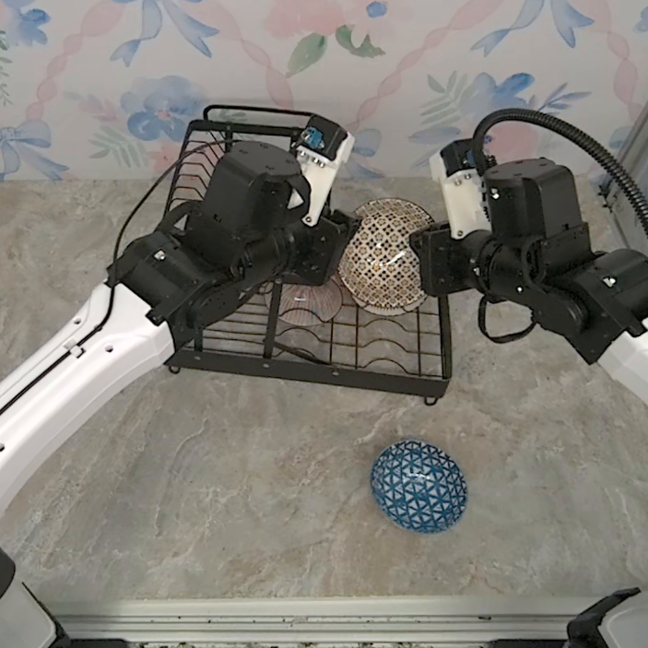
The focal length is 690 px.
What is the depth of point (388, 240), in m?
0.78
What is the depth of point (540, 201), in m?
0.54
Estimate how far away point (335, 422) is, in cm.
94.9
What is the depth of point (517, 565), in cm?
83.2
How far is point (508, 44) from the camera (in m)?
1.05
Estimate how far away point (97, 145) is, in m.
1.19
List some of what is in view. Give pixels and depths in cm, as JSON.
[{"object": "blue triangle pattern bowl", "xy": [418, 484], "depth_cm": 88.5}]
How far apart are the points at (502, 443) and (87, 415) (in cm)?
65.8
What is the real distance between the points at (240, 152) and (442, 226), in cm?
24.5
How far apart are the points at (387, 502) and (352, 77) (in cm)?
63.7
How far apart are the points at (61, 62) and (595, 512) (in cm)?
98.6
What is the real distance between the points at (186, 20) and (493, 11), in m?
0.45
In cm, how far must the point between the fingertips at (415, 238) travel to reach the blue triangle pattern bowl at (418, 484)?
33.5
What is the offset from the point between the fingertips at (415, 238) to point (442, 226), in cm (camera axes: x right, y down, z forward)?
0.3, -0.9, -9.9
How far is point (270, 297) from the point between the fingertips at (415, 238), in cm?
18.2
